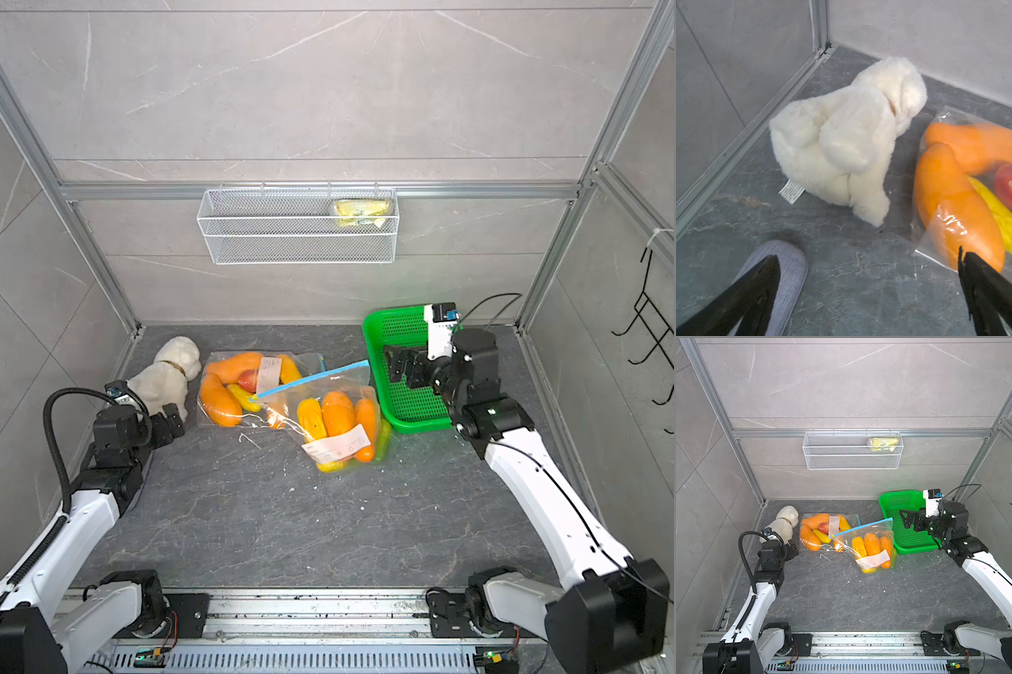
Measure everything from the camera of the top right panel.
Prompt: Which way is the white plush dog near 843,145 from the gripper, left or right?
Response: Should be left.

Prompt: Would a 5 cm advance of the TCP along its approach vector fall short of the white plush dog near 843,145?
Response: yes

